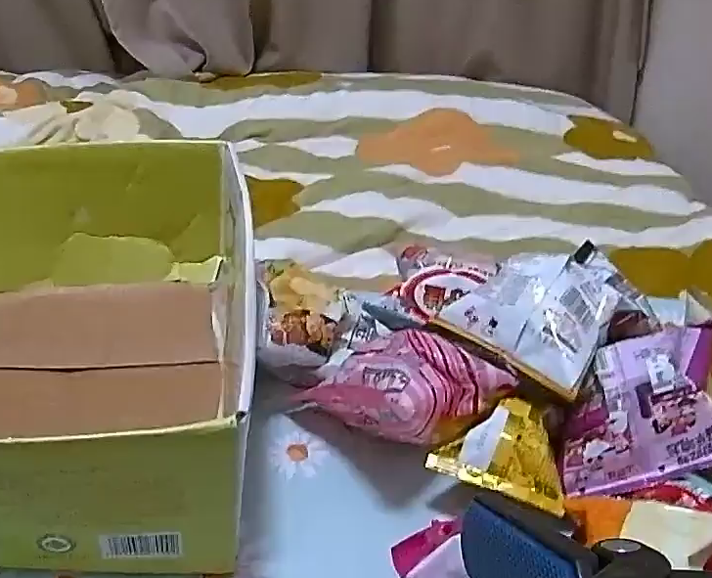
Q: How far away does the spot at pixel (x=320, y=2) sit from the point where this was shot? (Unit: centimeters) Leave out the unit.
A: 150.6
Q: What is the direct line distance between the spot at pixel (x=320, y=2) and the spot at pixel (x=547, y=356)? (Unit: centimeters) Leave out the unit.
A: 128.0
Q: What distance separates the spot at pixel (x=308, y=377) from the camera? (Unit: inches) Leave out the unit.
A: 19.6
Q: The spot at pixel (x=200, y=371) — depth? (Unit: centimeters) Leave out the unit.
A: 50.4
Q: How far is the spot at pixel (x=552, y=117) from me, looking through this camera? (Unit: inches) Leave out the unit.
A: 50.3
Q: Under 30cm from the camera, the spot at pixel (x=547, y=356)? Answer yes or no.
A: no
